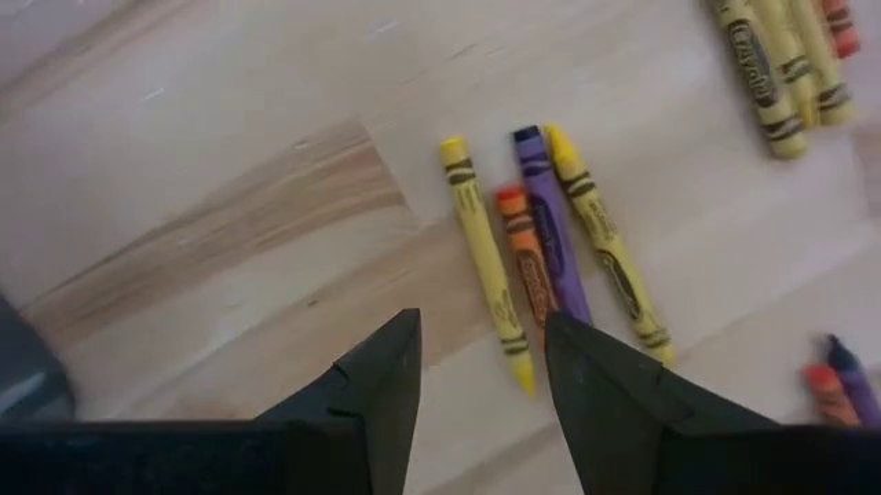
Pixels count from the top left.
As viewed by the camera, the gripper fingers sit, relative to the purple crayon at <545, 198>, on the left.
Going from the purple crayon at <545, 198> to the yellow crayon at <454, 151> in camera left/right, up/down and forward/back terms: 1.1in left, 0.6in up and 0.1in back.
